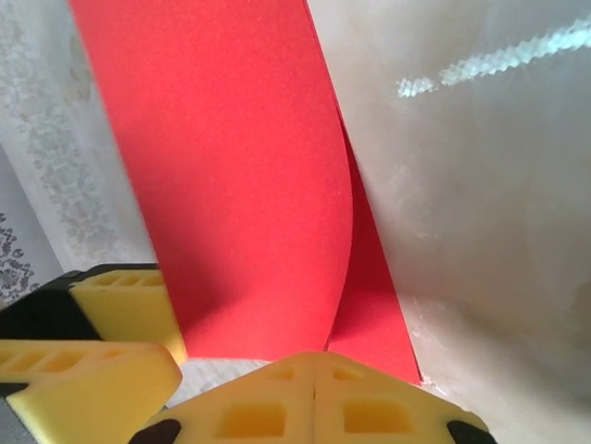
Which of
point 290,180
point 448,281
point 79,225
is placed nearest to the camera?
point 448,281

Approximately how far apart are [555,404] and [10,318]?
0.179m

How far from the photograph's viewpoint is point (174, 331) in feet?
0.517

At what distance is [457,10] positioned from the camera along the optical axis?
0.213 ft

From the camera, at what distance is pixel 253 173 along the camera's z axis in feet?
0.380

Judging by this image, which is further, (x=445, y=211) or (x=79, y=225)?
(x=79, y=225)

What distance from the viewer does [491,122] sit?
68 mm

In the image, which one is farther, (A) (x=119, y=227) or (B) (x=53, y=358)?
(A) (x=119, y=227)

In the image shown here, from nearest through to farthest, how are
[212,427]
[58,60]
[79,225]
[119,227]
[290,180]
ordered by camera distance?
[212,427]
[290,180]
[58,60]
[119,227]
[79,225]

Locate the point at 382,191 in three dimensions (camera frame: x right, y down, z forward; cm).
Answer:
(1.9, -0.7, 9.2)

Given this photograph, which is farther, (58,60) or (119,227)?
(119,227)

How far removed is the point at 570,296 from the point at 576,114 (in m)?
0.030

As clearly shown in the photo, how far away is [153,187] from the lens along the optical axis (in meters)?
0.139

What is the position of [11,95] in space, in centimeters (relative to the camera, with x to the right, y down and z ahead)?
(-25.8, -11.5, 39.1)

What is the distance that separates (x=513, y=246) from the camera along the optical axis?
7.4 centimetres

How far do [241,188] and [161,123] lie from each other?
0.033 m

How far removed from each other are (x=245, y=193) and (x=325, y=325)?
4.4cm

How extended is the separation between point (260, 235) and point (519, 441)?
80 mm

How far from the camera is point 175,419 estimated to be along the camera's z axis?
0.065 metres

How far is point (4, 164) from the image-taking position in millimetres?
646

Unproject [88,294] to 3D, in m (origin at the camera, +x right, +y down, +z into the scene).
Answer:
(-0.079, 0.027, 0.166)

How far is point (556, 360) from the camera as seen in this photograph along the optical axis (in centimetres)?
7.6

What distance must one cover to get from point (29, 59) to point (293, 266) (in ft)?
0.880
